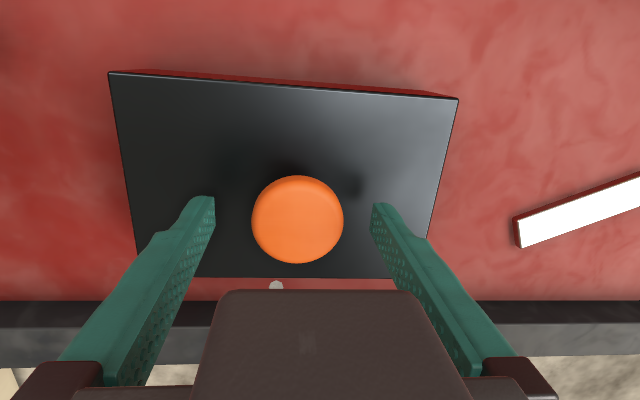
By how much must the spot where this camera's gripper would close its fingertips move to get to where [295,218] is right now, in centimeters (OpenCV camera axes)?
(0.2, 0.1, -2.0)

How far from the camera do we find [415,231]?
0.204 m

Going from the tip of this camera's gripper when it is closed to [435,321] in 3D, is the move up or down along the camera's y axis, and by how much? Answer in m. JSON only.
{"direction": "down", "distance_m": 0.029}

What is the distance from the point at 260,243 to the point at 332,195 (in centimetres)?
4.1

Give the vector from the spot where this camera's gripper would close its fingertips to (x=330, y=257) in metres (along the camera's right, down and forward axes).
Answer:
(0.020, 0.030, 0.038)

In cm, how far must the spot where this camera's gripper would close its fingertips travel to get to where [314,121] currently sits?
5.0

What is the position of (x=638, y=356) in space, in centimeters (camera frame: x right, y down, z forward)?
(168.9, 83.0, 170.2)

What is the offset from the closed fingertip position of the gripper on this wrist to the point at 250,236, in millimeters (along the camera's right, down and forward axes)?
(-29, 15, 27)

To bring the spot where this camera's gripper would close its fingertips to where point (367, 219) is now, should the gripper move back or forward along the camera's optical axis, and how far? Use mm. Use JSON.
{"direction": "forward", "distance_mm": 29}

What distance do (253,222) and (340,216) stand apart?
0.041 m

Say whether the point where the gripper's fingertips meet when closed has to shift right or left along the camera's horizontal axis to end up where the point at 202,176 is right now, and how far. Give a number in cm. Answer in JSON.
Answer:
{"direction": "left", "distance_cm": 5.2}

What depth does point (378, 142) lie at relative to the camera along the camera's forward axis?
0.179m

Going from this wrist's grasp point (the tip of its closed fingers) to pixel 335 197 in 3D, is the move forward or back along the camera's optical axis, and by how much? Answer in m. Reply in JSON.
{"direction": "back", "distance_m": 0.018}

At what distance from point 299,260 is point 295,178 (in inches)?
1.61

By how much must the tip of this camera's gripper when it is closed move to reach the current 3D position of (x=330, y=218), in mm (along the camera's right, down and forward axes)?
(18, 1, -18)

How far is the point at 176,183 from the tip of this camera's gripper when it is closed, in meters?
0.069

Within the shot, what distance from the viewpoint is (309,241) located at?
0.504 feet

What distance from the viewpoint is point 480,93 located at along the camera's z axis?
0.223m

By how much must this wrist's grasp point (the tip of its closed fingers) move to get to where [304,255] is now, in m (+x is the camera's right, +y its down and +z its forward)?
(0.005, 0.020, -0.012)

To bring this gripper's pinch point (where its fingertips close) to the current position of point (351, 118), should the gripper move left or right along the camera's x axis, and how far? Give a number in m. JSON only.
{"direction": "right", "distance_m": 0.030}
